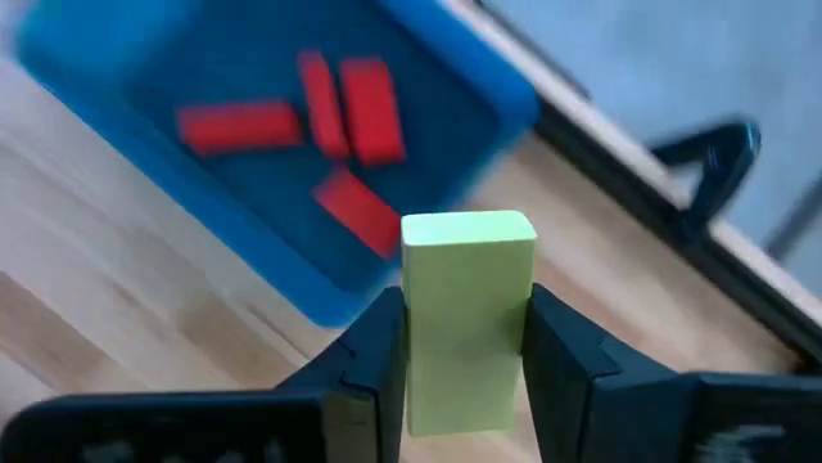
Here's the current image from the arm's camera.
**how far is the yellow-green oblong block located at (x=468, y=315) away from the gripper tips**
It measures 1.7 centimeters.

